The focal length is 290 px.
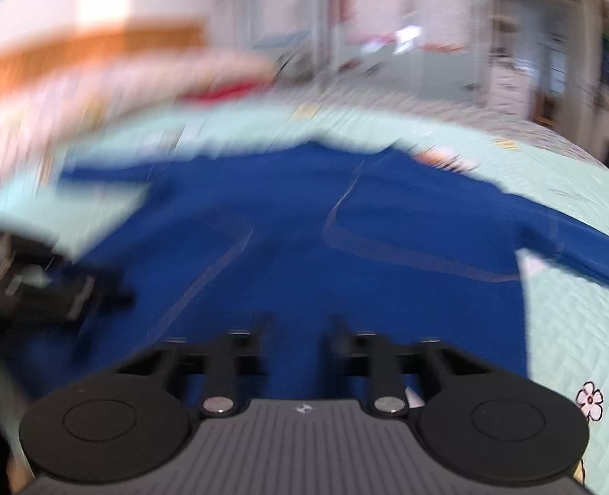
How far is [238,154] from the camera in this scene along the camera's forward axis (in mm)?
497

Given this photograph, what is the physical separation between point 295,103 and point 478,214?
3.141 ft

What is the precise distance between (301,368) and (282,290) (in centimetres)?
8.0

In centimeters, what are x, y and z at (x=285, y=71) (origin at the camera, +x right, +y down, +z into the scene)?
(-17.3, -155.1, 222.8)

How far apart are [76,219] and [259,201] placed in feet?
0.96

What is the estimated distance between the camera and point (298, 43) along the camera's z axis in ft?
6.72

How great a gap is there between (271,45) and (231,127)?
204.0cm

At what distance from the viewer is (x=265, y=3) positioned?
6.135ft

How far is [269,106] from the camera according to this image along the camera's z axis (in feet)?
3.36

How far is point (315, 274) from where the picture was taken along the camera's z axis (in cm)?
22.6

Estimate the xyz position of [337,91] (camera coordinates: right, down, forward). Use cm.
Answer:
(17.2, -83.6, 139.8)

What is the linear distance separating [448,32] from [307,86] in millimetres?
1328

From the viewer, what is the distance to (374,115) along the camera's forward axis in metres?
0.78

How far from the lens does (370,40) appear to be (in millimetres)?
1891

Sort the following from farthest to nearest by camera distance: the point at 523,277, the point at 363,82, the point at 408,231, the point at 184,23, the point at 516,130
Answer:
the point at 363,82
the point at 184,23
the point at 516,130
the point at 408,231
the point at 523,277

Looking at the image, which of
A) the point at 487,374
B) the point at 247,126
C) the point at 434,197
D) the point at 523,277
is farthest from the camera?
the point at 247,126

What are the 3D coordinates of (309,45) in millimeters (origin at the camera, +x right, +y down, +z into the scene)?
(40, -1710, 2039)

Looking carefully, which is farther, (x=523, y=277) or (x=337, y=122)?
(x=337, y=122)

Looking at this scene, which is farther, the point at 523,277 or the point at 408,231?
the point at 408,231

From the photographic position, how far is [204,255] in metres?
0.25

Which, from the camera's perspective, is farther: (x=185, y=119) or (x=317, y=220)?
(x=185, y=119)

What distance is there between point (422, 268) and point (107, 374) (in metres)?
0.22

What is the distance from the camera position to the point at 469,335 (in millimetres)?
164
